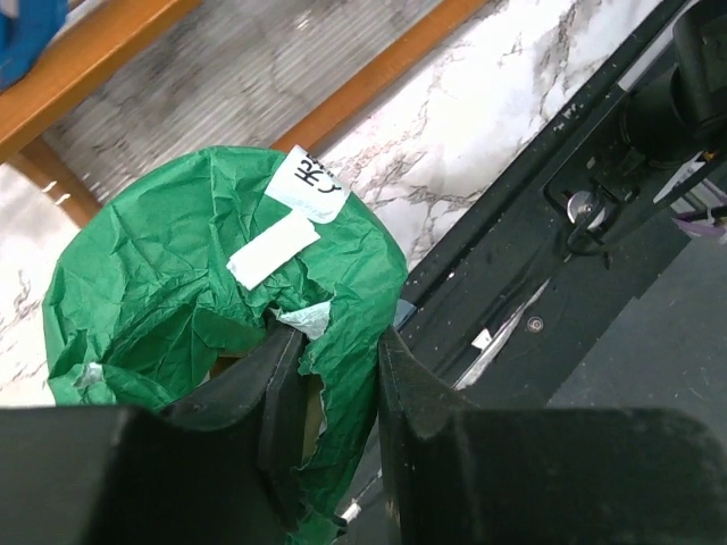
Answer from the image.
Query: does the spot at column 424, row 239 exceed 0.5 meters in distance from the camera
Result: no
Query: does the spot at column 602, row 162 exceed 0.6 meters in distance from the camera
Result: no
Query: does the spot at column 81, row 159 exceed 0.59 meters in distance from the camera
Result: no
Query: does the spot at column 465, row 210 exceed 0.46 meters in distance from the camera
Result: no
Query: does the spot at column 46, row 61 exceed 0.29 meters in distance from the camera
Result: no
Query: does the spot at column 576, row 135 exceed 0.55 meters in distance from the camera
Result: no
